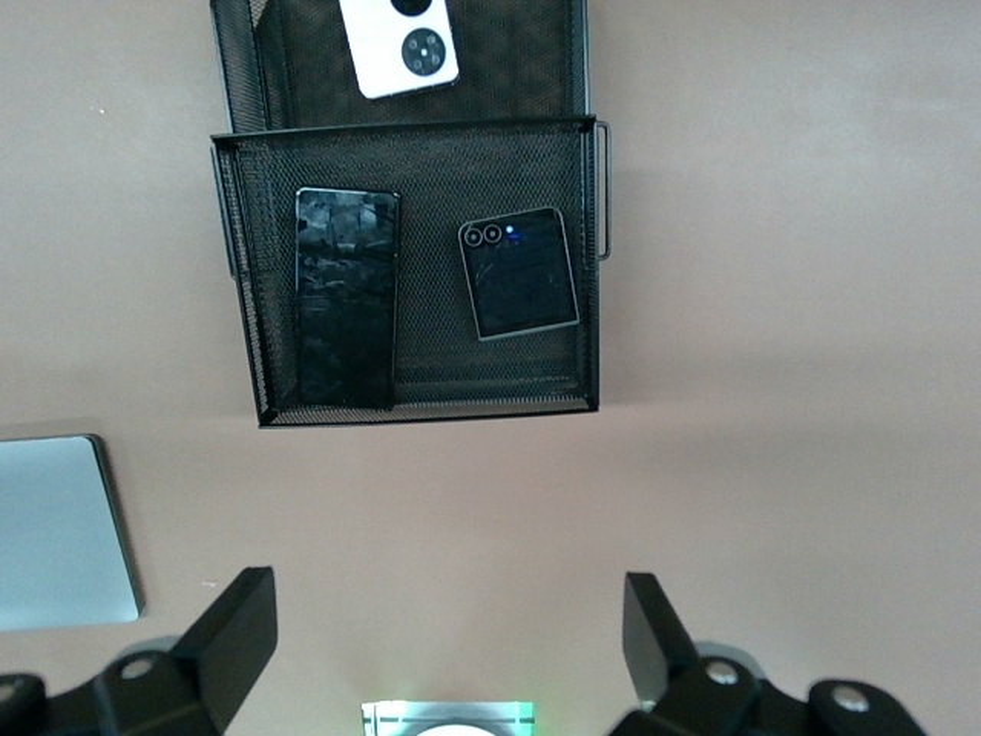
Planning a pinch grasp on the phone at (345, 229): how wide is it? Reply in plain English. My estimate is 0.071 metres.
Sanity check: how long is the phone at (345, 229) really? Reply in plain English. 0.151 metres end to end.
